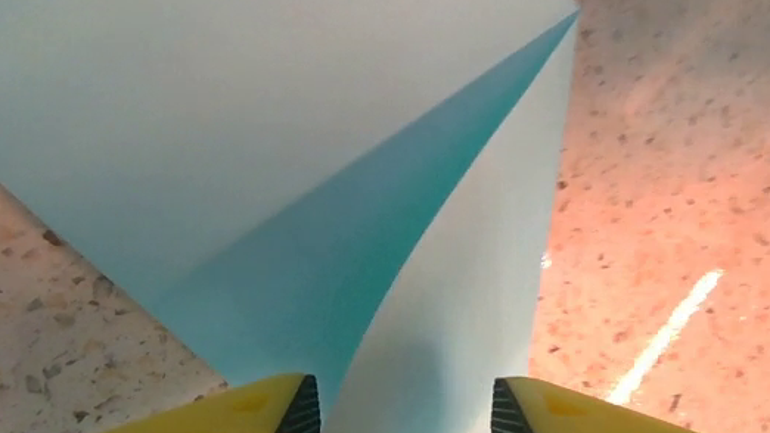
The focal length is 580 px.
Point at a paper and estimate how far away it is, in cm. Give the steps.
Pixel: (219, 53)
Endpoints: (12, 192), (550, 192)
Span in pixels = 550 − 12 = 538 px
Real span ≈ 11.1 cm
Depth = focal length × real span ÷ span in pixels = 580 × 11.1 ÷ 538 = 12.0 cm
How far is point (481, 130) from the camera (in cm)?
13.2
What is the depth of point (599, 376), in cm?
14.8
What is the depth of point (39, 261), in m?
0.10
